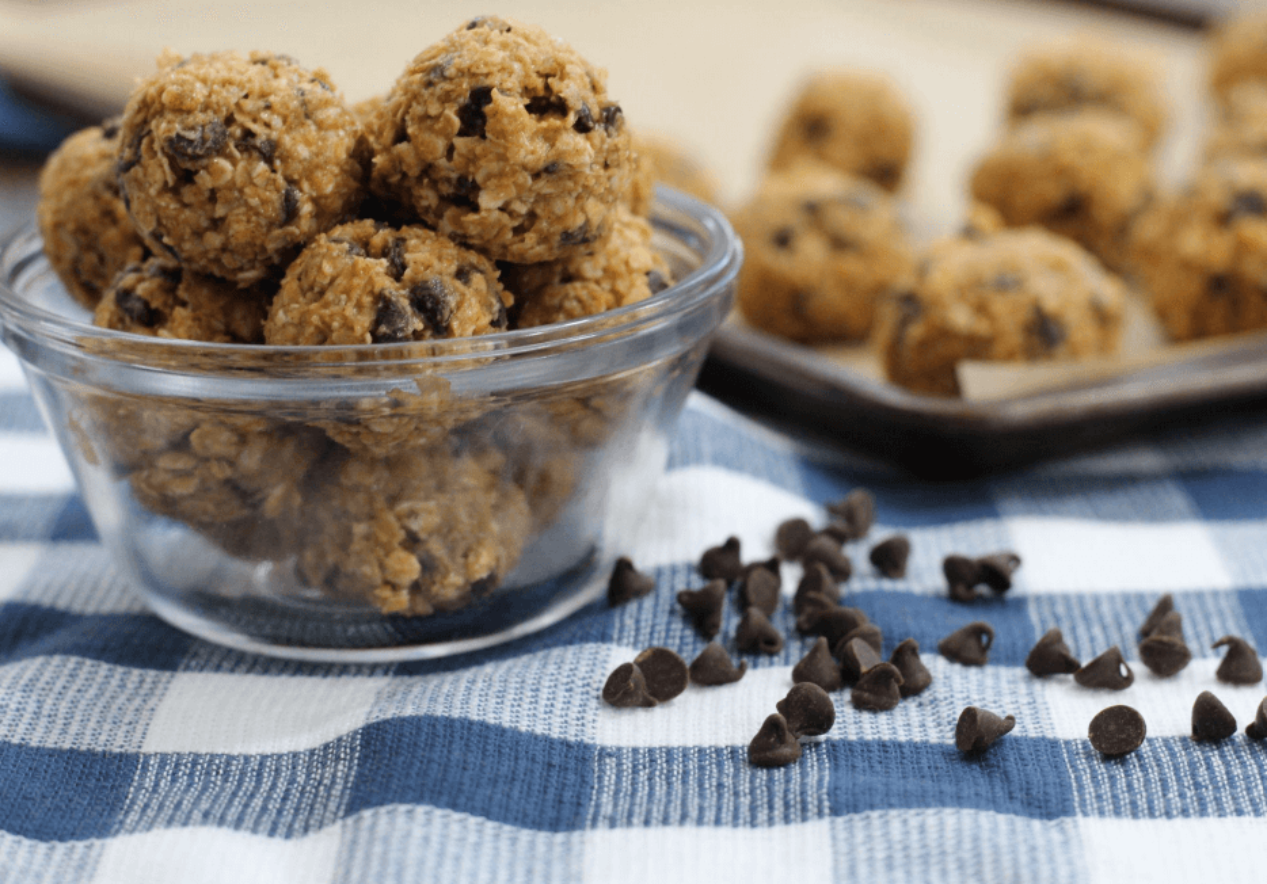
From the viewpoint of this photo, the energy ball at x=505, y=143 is 28.0 cm away.
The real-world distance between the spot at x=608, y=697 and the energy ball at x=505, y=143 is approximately 9.0 cm.
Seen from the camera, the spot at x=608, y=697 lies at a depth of 30.4 cm.
